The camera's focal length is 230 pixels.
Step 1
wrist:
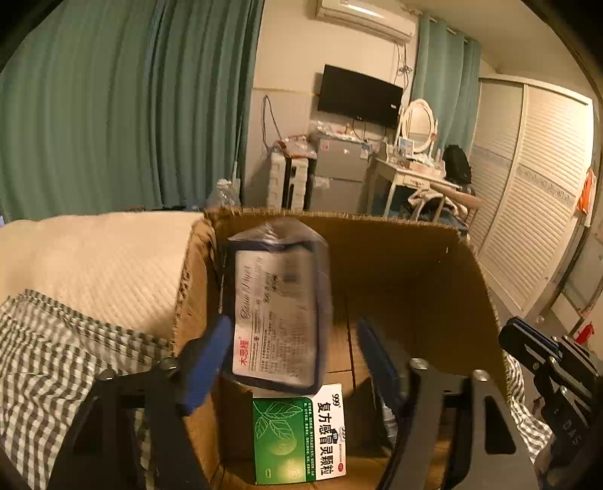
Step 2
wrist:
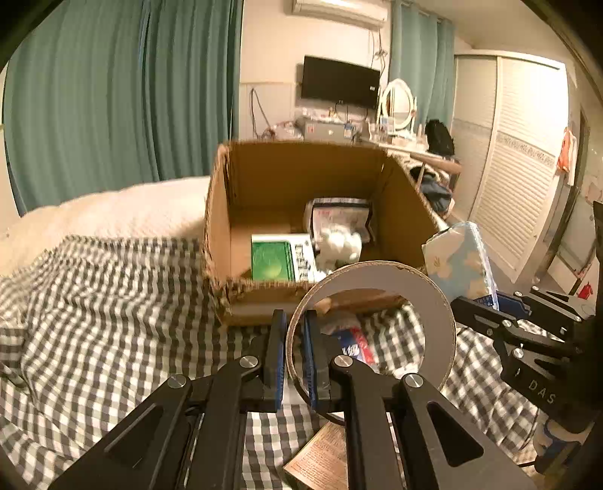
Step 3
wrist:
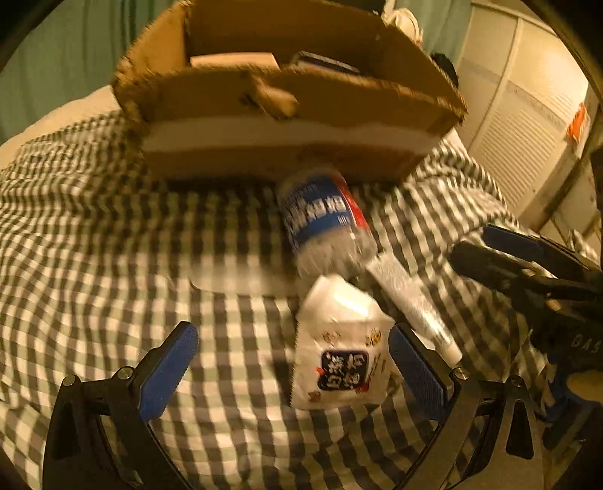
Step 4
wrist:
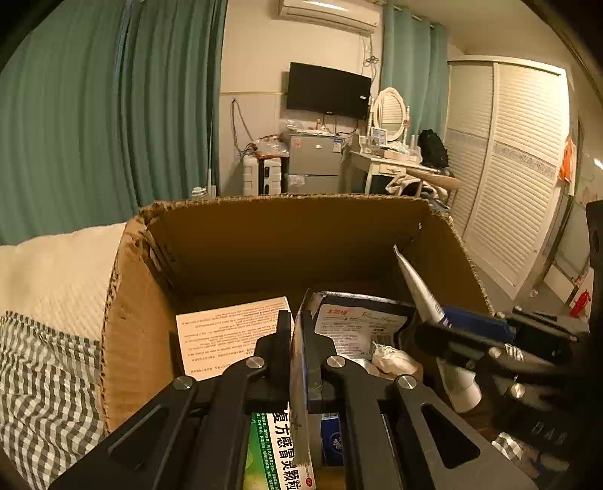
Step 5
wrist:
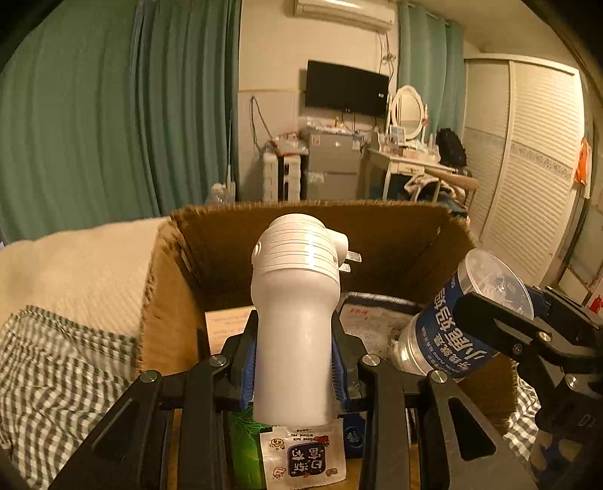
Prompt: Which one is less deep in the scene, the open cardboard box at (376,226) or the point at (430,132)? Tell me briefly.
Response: The open cardboard box at (376,226) sits closer.

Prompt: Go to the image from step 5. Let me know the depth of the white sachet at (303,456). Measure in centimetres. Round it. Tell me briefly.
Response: Roughly 12 centimetres.

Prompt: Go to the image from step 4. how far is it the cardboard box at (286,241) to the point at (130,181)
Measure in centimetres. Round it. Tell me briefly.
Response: Straight line: 208 centimetres.

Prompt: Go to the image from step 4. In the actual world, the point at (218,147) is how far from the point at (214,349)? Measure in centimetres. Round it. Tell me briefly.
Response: The distance is about 187 centimetres.

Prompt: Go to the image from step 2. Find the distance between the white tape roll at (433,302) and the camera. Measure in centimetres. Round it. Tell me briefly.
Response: Approximately 11 centimetres.

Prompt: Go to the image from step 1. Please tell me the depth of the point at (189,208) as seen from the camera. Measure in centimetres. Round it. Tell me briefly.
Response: It's 160 centimetres away.

